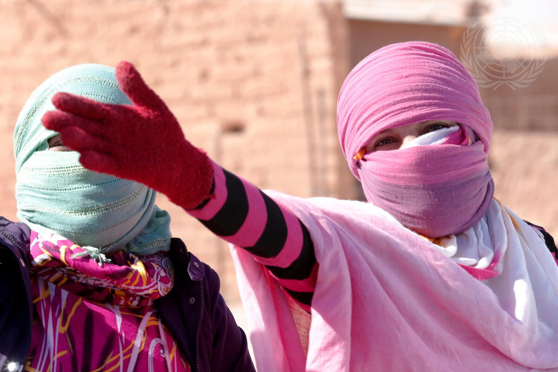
1. Does the red glove near <134, 140> lie farther from the camera than the pink face covering near <417, 169>? Reply YES or NO.
NO.
2. Check: the mint green head wrap near <81, 186> nearer than 300 centimetres to camera? Reply YES or NO.
YES.
3. what depth is the pink and black striped sleeve near <262, 232> at
In centimetres, please. Spell it out.
Ninety-nine centimetres.
4. Looking at this photo, what's the depth of the spot at pixel <422, 307>, in centimetres? Spell it out.
One hundred sixteen centimetres.
5. How far does the spot at pixel <77, 77> lie from the point of view of this shot, in centimetres? Spell it out.
One hundred twenty-five centimetres.
6. What depth would a depth sensor at the camera report for the spot at pixel <374, 291>, in centimetres? Spell it out.
One hundred eleven centimetres.
